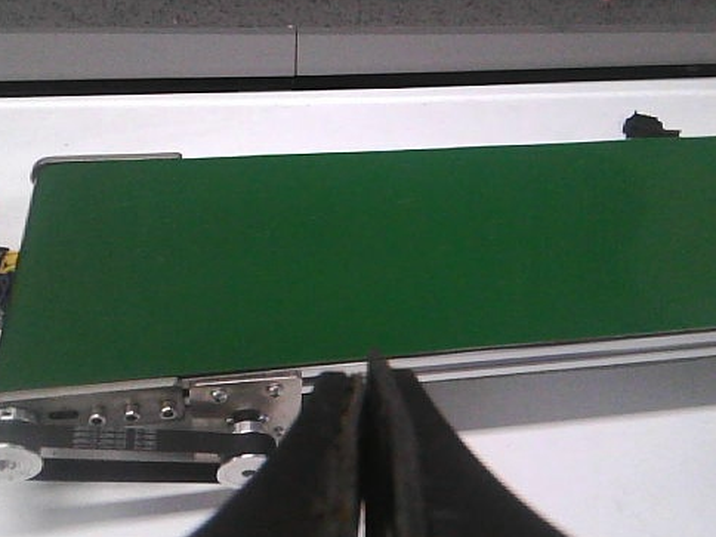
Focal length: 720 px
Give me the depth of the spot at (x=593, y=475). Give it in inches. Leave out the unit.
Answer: 14.7
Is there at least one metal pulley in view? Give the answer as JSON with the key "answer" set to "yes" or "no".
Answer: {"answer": "yes"}
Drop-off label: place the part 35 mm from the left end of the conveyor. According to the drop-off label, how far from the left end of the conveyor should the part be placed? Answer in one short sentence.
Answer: The label says to place it 35 mm from the left end.
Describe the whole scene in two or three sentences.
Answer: A small conveyor with a flat green surface and a metal frame sits on a white surface. At its front left, a black drive belt runs around two metal pulleys. Dark, blurry gripper parts show at the bottom of the view, and nothing is resting on the visible part of the green surface.
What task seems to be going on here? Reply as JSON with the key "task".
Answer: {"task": "unclear; the gripper is near a conveyor with no items on its visible part"}
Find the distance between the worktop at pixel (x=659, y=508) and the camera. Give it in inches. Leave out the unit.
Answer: 14.3
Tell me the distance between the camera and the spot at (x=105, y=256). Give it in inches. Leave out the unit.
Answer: 14.1
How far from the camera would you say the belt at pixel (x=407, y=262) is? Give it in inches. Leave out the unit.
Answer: 14.6
